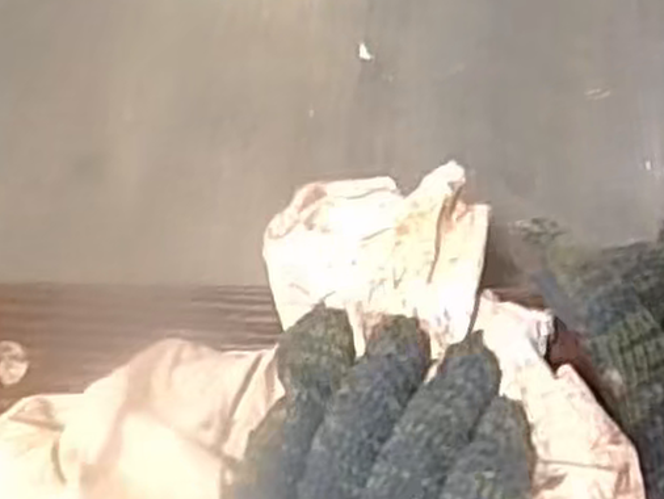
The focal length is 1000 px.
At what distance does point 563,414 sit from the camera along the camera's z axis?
0.940ft

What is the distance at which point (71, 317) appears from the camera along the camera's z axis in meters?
0.356

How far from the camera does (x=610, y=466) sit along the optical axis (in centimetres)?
27.6

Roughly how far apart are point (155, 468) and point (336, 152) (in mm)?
216

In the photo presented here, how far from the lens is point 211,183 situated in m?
0.484

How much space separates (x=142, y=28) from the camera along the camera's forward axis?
20.40 inches

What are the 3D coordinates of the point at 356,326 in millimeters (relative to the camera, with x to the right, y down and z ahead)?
(8, 24, 323)

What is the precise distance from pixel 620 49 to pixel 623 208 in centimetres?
9.3

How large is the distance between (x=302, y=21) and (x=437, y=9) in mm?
71

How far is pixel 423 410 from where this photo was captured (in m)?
0.303

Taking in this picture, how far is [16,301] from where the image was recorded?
0.356 m

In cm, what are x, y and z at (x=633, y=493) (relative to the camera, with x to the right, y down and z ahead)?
(8.4, 6.7, 27.3)

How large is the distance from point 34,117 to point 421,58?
194mm

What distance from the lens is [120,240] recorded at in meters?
0.473

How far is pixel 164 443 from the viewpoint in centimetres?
30.5

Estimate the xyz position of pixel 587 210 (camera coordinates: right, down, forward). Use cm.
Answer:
(12.3, -1.9, 46.7)

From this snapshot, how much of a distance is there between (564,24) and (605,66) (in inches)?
1.24

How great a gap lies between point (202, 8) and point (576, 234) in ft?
0.741
